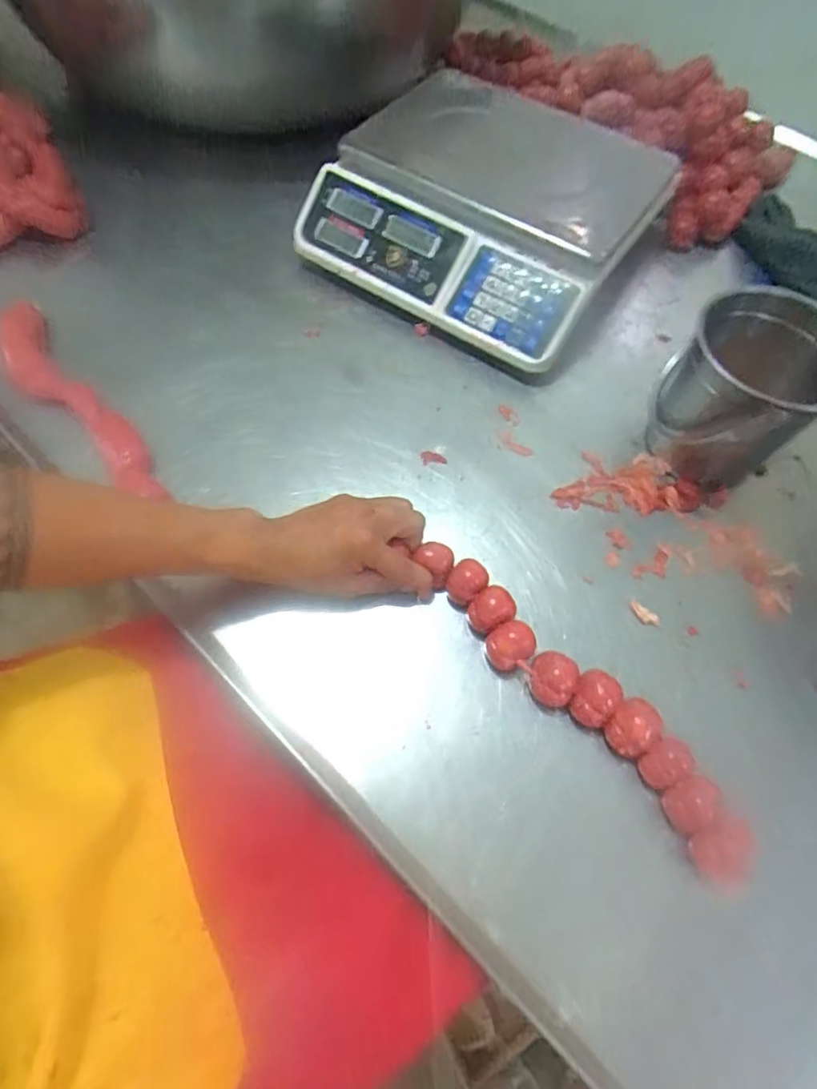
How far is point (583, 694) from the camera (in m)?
0.425
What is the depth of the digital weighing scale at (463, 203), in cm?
65.0
